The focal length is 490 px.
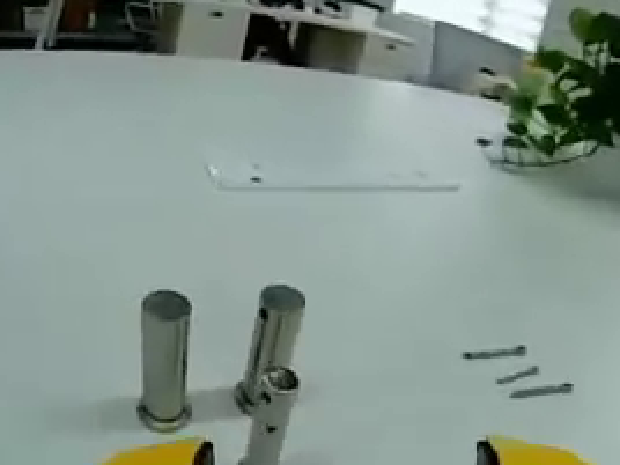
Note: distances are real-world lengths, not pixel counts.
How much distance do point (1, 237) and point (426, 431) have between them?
29.6cm

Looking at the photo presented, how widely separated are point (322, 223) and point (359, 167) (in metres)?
0.162

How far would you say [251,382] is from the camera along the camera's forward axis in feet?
0.722

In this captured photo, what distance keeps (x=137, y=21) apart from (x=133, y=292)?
14.800 ft

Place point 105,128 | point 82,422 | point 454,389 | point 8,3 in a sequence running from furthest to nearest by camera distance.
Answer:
point 8,3 → point 105,128 → point 454,389 → point 82,422

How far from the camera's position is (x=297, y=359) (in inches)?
10.33

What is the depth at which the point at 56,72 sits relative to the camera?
668 mm

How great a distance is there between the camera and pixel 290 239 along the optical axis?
14.84 inches

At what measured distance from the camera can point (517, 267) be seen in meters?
0.421

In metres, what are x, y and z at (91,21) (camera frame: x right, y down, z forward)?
(-2.251, -2.132, 4.324)

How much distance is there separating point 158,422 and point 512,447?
158 mm

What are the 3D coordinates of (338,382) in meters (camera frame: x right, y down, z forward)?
(0.015, 0.080, 0.253)

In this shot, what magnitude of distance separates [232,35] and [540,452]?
2.952 meters

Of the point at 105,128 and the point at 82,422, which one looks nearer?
the point at 82,422

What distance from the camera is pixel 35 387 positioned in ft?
0.653

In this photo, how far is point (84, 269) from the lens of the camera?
0.286 metres

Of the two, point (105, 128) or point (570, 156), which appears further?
point (570, 156)

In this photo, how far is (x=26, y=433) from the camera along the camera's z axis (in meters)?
0.176

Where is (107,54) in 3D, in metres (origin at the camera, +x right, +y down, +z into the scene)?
(-0.393, -0.341, 0.845)

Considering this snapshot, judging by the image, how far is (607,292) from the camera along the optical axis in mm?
416

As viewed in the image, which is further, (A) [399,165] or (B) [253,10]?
(B) [253,10]

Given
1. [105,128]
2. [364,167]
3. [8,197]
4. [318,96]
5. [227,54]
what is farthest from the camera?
[227,54]

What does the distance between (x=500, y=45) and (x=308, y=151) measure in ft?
4.704
